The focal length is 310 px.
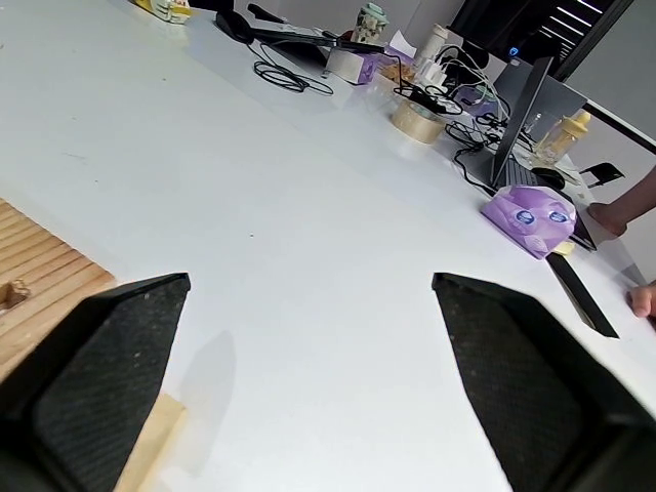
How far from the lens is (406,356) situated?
242mm

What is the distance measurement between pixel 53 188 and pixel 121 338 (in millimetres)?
218

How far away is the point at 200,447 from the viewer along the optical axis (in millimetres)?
150

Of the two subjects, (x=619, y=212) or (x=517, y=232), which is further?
(x=619, y=212)

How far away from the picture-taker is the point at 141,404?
76 mm

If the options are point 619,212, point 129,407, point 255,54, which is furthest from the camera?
point 619,212

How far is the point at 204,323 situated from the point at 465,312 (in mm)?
159

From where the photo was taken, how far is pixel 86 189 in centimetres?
22.9

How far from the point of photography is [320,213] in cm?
33.0

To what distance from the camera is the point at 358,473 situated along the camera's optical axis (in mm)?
170

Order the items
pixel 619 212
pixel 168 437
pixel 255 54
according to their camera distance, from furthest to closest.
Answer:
pixel 619 212 → pixel 255 54 → pixel 168 437

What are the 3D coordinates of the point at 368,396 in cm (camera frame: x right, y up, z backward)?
(3.2, -8.7, -20.5)

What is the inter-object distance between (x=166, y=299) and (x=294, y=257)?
18.3cm

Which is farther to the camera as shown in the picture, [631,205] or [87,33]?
[631,205]

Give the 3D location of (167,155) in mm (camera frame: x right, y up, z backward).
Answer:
(-142, 102, -293)

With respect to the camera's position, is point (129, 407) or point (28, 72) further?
point (28, 72)

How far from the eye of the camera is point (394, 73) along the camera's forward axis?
0.999 meters

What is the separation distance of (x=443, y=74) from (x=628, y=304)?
1006 mm

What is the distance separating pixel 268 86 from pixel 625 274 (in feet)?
2.542

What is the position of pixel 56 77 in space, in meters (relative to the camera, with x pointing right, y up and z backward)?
(-0.264, 0.188, -0.309)

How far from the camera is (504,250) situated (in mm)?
459

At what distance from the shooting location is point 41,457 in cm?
4.8

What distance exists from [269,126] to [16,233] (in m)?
0.327
